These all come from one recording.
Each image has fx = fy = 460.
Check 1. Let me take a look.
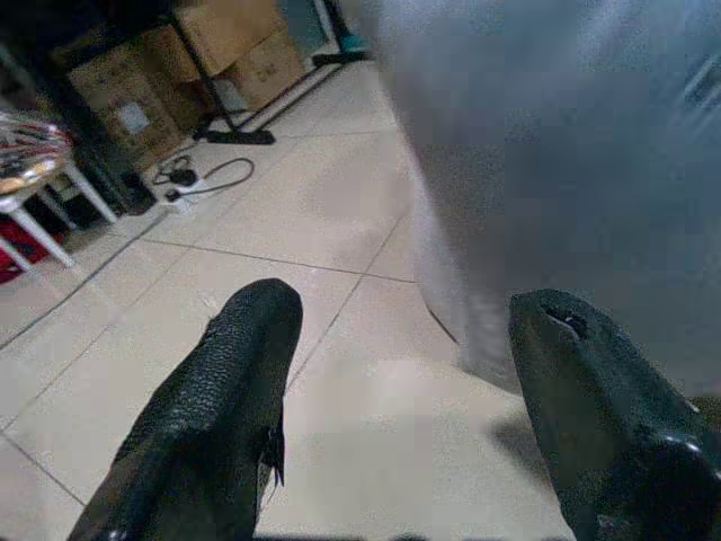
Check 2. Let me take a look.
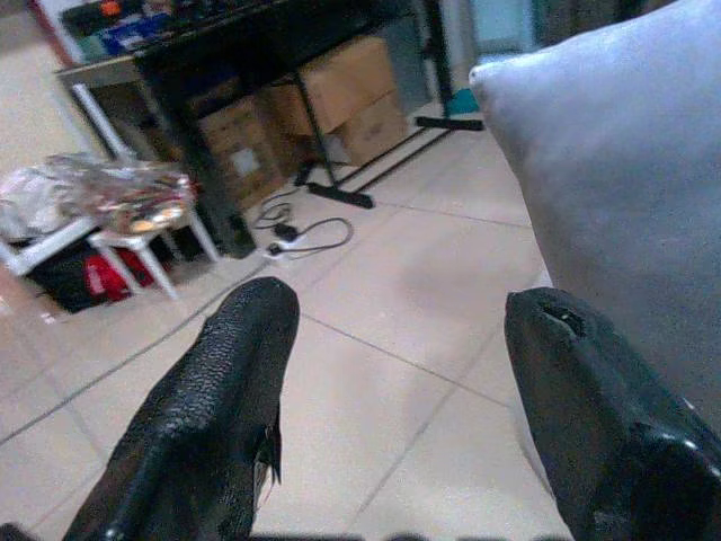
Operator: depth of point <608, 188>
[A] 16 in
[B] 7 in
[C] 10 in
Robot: C
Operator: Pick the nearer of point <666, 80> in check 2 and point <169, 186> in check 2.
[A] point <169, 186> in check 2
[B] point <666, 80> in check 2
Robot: B
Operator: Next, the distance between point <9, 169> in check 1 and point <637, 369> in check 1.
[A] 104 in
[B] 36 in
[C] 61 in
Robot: C
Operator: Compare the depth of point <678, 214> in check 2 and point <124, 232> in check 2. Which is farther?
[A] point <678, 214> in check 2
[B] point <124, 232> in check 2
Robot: B
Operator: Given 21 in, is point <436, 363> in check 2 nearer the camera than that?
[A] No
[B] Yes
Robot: A
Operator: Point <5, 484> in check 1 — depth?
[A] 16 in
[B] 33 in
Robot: B
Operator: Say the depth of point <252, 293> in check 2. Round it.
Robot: 3 in.
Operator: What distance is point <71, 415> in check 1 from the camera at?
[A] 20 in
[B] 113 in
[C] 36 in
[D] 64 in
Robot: C
